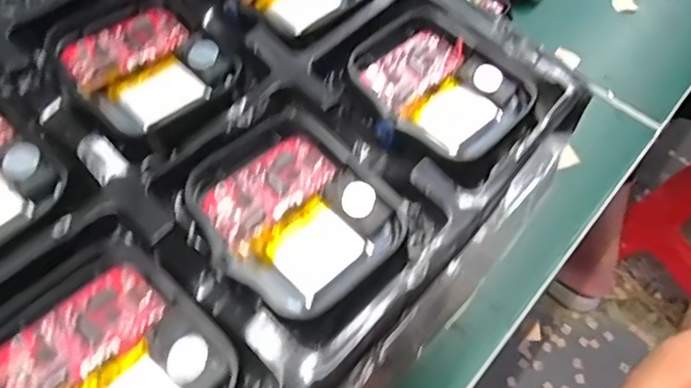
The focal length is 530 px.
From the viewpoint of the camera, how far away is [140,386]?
9.9 cm

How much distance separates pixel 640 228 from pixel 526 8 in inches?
32.79

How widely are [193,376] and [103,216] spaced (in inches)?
1.58

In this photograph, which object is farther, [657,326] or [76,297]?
[657,326]

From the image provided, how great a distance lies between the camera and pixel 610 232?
0.898 m

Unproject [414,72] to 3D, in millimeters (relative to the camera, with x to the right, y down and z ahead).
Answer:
(18, -32, 139)

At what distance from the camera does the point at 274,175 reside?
0.122m

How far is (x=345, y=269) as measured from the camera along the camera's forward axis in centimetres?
11.5

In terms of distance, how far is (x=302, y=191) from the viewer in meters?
0.121

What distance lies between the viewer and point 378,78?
5.38 inches

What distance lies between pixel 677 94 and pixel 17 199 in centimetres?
78.1

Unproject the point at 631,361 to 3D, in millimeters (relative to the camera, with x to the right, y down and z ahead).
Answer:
(517, 304, 959)

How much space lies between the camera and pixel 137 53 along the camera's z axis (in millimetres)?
136

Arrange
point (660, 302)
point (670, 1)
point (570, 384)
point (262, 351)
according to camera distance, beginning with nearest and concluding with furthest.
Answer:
point (262, 351) < point (670, 1) < point (570, 384) < point (660, 302)

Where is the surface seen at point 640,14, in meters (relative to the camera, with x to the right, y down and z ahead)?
(0.343, -0.209, 0.615)

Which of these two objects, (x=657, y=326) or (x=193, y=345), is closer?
(x=193, y=345)

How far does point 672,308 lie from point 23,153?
3.884 feet

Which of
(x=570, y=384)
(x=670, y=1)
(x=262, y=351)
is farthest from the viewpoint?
(x=570, y=384)

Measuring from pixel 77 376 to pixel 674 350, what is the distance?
0.559 ft

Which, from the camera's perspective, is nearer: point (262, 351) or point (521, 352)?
point (262, 351)

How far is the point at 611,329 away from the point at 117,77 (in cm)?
106.0

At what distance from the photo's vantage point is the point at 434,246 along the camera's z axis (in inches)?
4.40

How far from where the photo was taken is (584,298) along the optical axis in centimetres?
99.7
